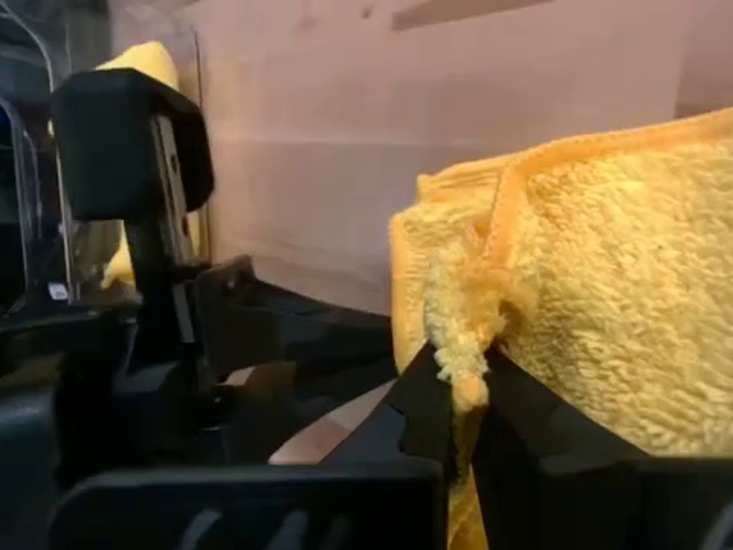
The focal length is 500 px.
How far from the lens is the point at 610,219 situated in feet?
0.393

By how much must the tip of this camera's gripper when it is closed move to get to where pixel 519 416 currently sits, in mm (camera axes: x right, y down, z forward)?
(1, 1, -38)

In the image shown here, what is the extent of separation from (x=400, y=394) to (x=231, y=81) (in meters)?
0.292

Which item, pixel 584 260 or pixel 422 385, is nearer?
pixel 422 385

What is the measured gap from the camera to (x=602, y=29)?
136mm

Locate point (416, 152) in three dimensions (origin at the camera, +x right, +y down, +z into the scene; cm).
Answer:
(2.0, -4.9, 19.9)

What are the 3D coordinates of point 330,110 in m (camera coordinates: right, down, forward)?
(-0.017, -0.078, 0.242)

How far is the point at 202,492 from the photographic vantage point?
37mm

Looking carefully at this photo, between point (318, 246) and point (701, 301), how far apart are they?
0.183 meters

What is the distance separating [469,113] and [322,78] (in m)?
0.096

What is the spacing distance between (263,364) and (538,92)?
126 mm

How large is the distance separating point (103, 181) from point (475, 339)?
0.119 meters

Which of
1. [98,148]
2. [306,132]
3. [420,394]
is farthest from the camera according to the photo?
[306,132]

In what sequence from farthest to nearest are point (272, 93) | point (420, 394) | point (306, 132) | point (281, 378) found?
point (272, 93) → point (306, 132) → point (281, 378) → point (420, 394)

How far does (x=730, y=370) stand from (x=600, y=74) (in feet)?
0.287

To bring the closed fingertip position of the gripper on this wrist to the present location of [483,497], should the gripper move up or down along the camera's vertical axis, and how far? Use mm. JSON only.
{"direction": "down", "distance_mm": 19}

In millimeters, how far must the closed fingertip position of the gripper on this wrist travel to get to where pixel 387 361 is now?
65

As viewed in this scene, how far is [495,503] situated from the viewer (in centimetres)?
7.6

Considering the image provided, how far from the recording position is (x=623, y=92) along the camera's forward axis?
0.435 feet

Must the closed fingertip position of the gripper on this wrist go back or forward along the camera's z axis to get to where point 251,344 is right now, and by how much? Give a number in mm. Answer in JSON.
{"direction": "forward", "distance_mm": 61}

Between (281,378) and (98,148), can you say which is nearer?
(98,148)

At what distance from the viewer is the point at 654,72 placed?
12.6cm

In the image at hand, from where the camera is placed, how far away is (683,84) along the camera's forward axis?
0.396ft

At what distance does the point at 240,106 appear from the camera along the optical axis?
1.026 ft

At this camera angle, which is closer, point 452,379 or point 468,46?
point 452,379

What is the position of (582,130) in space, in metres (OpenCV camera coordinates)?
(0.064, -0.043, 0.143)

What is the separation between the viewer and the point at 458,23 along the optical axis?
17.7 centimetres
